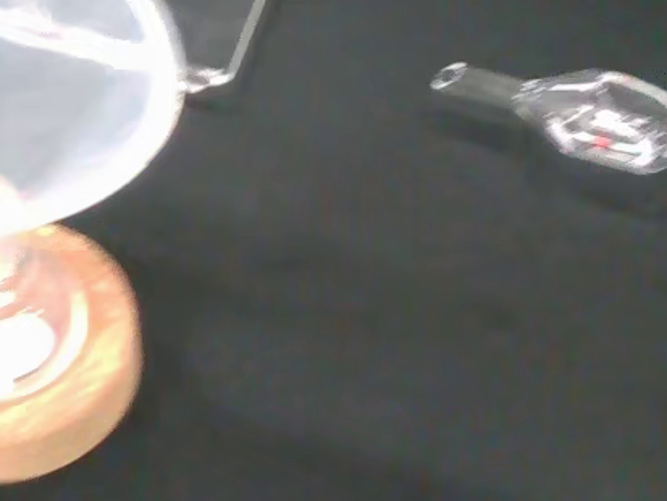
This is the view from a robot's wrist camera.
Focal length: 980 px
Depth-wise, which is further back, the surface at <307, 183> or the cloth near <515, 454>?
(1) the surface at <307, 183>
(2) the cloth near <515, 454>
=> 1
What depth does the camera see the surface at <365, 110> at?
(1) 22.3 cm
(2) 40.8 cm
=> 2
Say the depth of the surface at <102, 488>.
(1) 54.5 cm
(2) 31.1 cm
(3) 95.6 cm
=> 2
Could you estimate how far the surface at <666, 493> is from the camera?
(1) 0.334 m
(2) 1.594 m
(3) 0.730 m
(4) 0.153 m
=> 1
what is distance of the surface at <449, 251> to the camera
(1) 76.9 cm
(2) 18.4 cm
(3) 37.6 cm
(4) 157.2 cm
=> 3
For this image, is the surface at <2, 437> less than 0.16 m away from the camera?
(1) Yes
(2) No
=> 2
